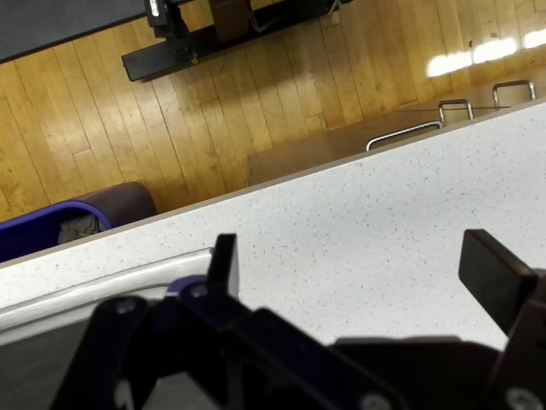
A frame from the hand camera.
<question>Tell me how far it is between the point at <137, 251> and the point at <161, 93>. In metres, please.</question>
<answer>0.95 m.</answer>
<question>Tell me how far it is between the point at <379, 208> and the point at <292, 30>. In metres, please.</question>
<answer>0.99 m.</answer>
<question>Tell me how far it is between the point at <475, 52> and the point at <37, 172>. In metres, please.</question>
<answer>1.42 m.</answer>
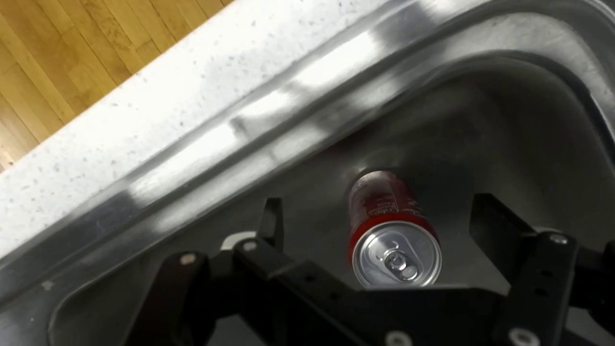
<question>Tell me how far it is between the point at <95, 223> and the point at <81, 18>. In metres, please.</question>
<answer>1.08 m.</answer>
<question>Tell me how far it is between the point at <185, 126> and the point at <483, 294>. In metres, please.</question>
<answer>0.14 m.</answer>
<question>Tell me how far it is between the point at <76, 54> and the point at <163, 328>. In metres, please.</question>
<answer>1.20 m.</answer>
